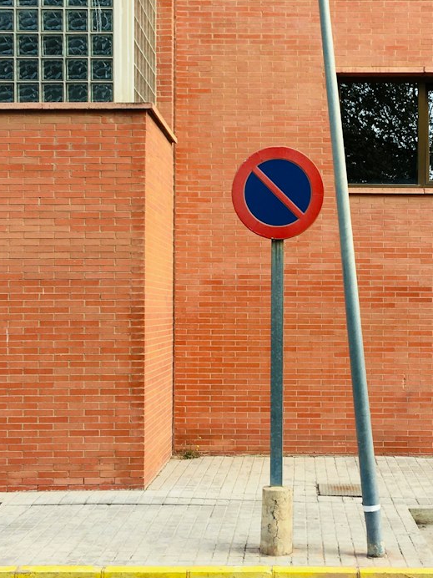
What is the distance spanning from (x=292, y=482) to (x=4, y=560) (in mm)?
3000

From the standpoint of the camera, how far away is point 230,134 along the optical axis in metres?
9.98

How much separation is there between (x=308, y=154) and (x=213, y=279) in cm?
156

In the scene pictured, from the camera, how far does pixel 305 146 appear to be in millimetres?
9936

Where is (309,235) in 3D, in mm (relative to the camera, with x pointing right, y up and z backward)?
(923, 527, -9943)

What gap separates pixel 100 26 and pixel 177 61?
1700 mm

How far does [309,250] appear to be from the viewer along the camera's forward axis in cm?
994

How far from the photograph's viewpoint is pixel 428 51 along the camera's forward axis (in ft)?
32.1

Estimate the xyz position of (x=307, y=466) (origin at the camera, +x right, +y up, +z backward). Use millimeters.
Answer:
(848, -1633, -9442)

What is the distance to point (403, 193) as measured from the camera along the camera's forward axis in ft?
32.2

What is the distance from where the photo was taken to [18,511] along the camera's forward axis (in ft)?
25.4

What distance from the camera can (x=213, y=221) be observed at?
395 inches

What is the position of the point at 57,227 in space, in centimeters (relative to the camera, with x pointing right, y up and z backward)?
(-132, 51, -837)

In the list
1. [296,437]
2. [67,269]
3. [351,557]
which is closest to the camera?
[351,557]

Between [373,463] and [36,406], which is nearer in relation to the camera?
[373,463]

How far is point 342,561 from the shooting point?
251 inches

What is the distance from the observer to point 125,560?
6447mm

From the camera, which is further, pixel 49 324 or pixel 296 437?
pixel 296 437

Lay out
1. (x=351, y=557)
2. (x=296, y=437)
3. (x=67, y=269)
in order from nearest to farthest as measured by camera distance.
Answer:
(x=351, y=557)
(x=67, y=269)
(x=296, y=437)

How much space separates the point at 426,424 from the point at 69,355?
3649mm

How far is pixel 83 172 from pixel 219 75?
231 cm

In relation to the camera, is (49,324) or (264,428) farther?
(264,428)

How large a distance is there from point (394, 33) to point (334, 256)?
2317 millimetres
